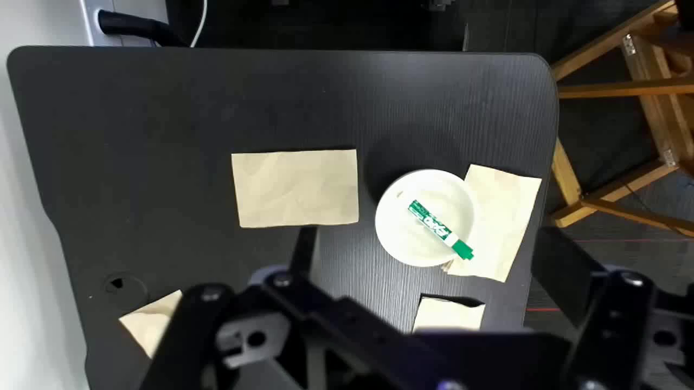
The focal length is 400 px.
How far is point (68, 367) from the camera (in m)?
0.602
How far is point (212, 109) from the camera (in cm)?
49.8
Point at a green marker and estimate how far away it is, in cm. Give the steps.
Pixel: (449, 237)
Edges: (410, 203), (471, 258)
Apparent span = √((471 − 410)² + (258 − 203)²) = 82 px
Real span ≈ 10.5 cm
Distance = focal length × real span ÷ apparent span = 400 × 10.5 ÷ 82 = 51.2 cm
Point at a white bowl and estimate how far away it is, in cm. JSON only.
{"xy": [435, 186], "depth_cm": 52.8}
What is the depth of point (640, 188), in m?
1.545
